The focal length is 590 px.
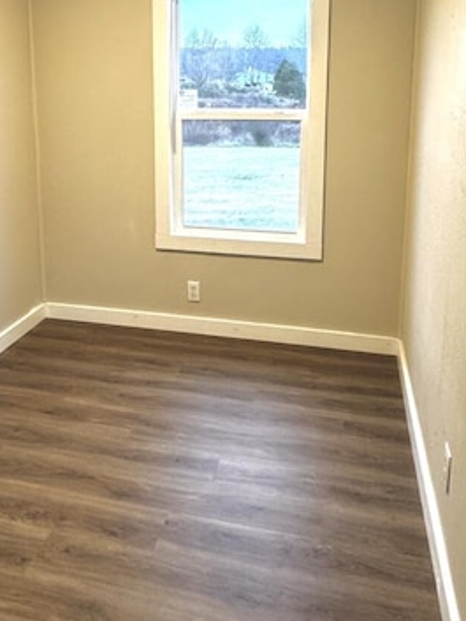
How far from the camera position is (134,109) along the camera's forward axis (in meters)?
3.20

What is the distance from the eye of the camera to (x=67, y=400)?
2.89 m

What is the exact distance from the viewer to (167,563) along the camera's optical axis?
2.01 metres

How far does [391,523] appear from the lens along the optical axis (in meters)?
2.25

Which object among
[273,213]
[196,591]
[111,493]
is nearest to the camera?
[196,591]

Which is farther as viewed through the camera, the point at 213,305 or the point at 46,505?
the point at 213,305

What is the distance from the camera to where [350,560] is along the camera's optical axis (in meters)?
2.08

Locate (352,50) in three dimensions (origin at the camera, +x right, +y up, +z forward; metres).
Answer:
(0.61, 1.36, 2.91)

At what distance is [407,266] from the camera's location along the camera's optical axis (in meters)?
3.15

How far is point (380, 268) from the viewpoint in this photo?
3.31m

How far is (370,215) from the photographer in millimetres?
3220

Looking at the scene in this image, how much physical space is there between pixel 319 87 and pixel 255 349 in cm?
149

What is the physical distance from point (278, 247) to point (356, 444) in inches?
46.1

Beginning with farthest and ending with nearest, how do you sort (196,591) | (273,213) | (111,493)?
(273,213)
(111,493)
(196,591)

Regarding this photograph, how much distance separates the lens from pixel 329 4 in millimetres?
2832

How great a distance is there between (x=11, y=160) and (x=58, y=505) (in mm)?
1883

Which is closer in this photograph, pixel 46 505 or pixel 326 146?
pixel 46 505

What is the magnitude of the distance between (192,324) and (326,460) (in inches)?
52.4

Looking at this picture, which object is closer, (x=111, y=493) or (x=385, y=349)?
(x=111, y=493)

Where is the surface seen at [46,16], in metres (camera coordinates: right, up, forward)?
(-1.07, 1.69, 3.06)

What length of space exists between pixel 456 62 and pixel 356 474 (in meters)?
1.55

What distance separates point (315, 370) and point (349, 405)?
355 mm

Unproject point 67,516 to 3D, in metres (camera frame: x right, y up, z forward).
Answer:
(-0.58, -0.67, 2.18)
